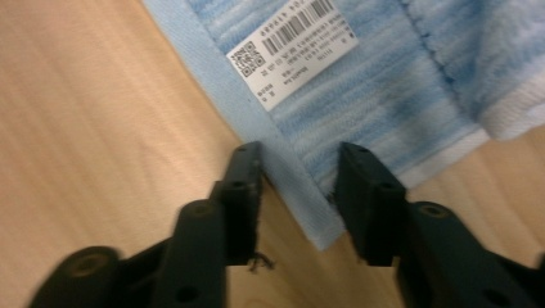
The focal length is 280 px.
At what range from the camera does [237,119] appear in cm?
11.1

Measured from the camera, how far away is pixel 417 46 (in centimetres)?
10.9

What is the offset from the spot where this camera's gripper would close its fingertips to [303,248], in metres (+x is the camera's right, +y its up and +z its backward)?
(0.004, -0.033, -0.004)

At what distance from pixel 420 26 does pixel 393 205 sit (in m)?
0.079

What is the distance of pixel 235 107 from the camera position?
110 mm

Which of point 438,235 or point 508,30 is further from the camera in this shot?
point 508,30

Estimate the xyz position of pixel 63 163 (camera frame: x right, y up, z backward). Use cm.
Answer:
(-8.3, -0.4, -11.0)

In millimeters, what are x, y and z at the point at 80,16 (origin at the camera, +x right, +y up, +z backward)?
(-72, 52, -105)

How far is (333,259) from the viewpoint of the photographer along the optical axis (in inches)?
4.60

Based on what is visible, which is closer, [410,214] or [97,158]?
[410,214]

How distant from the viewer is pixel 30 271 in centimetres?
11.4

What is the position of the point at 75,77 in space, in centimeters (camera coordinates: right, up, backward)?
(-7.6, 2.9, -10.7)

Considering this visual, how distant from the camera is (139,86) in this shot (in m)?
0.108

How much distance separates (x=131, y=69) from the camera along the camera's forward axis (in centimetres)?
10.7

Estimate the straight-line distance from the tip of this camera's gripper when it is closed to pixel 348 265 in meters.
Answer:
0.047

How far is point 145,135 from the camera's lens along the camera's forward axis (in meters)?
0.110

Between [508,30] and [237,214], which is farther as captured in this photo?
[508,30]

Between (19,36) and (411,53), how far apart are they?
15.1 centimetres

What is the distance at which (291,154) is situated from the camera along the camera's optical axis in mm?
113

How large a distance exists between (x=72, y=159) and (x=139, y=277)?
73 millimetres

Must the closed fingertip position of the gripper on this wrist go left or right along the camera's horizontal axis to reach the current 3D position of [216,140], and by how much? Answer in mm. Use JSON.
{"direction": "left", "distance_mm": 31}

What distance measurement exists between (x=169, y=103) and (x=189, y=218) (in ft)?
0.194

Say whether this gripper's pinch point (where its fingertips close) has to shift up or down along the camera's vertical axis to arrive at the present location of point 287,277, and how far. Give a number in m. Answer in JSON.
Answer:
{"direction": "down", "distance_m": 0.046}

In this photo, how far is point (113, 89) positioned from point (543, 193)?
179mm

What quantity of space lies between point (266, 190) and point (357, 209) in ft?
0.147
